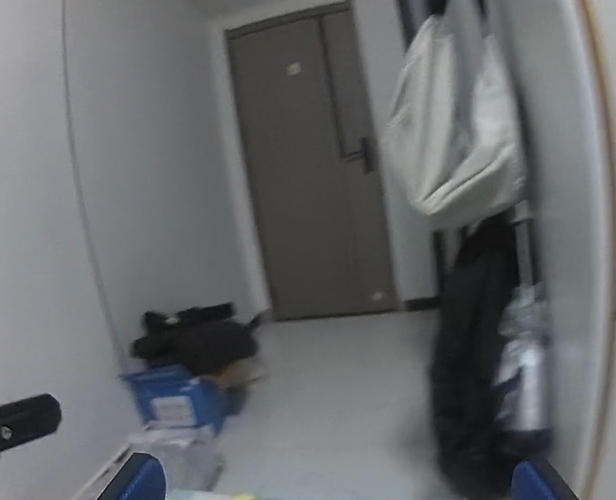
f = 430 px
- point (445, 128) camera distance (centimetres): 55.1
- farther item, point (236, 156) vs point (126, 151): point (236, 156)
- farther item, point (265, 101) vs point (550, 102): point (265, 101)
